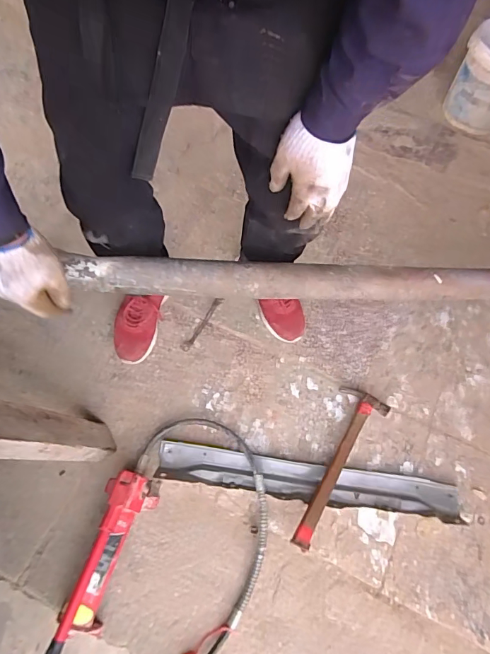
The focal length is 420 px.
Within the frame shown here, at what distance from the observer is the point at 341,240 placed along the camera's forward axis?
4.157 feet

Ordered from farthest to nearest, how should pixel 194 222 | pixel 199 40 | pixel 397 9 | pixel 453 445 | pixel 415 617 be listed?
pixel 194 222, pixel 453 445, pixel 415 617, pixel 199 40, pixel 397 9

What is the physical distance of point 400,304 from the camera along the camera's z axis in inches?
46.63

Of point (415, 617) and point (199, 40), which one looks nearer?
point (199, 40)

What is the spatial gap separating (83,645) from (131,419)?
446 millimetres

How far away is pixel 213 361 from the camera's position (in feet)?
3.49

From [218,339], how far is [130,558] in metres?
0.53

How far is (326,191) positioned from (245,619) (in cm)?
83.7

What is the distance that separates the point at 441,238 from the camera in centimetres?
130.2

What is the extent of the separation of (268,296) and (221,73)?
16.12 inches

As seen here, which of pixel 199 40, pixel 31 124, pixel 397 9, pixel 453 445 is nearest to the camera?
pixel 397 9

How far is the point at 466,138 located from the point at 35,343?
5.008 ft

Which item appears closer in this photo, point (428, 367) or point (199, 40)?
point (199, 40)

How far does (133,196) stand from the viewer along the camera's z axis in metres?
0.73

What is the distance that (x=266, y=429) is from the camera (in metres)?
1.00

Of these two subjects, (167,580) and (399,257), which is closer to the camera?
(167,580)

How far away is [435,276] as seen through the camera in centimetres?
92.6

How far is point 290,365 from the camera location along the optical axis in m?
1.07

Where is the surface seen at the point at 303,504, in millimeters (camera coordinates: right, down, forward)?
(130, 394, 928)

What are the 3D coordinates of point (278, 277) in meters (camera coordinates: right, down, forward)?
(0.065, -0.097, 0.820)

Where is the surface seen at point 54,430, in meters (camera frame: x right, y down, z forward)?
(-0.325, 0.178, 0.716)

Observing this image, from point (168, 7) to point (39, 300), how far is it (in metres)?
0.39

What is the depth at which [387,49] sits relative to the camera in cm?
41.9
